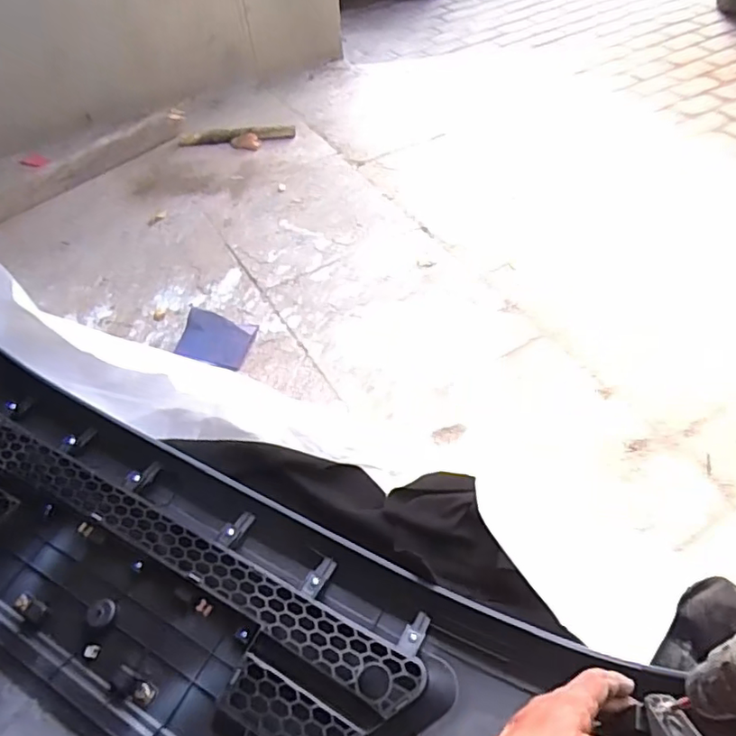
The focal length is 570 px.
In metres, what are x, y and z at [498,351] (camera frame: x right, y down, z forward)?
(0.239, -0.031, 1.041)

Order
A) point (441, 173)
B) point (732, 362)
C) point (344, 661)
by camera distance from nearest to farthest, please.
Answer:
point (344, 661) < point (732, 362) < point (441, 173)

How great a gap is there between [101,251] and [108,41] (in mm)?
711

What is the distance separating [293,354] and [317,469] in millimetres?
278

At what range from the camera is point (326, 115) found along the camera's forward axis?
168.0cm

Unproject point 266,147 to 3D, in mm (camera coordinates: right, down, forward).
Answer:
(-275, -598, 1539)

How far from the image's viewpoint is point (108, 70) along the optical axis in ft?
5.341

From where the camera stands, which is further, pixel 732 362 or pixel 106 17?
pixel 106 17

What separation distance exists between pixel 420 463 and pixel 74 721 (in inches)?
21.62

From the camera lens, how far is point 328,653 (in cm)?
66.7

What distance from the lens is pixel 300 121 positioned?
164.6cm

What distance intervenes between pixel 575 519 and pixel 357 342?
47.8 centimetres

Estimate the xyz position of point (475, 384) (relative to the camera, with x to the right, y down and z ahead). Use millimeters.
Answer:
(187, 29, 986)

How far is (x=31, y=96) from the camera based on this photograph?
5.095 feet

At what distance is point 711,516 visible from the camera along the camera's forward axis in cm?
80.6

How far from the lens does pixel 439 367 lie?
1.015m

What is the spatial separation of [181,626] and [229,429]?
0.307 metres

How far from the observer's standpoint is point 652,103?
2071 mm

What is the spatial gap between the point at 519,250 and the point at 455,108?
74.9 cm

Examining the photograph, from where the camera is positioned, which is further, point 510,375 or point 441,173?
point 441,173

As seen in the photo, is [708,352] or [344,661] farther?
[708,352]

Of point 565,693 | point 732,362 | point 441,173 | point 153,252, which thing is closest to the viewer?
point 565,693

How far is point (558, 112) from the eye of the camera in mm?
1818
